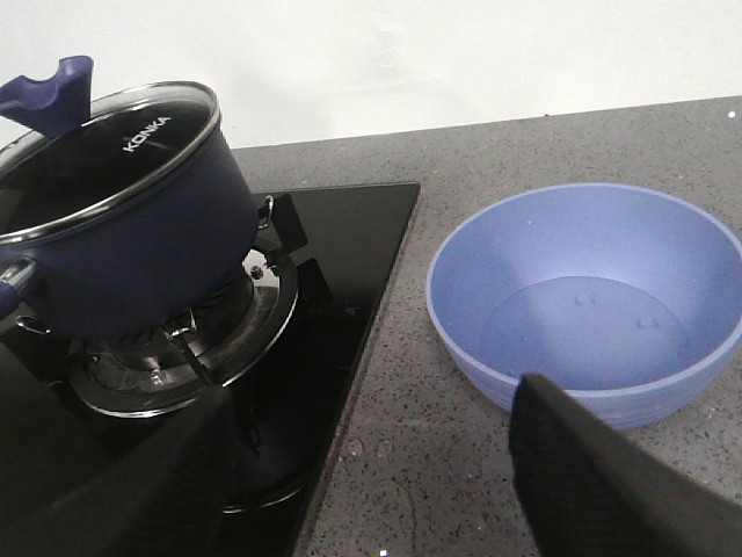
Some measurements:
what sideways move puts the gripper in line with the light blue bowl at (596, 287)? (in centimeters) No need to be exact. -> right: 13
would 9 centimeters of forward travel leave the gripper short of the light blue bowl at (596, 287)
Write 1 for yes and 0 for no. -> 1
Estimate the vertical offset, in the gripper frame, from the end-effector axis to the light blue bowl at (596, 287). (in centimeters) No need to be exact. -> down: 6
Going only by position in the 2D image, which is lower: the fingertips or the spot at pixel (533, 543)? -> the spot at pixel (533, 543)
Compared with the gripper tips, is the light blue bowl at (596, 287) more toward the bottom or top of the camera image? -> top
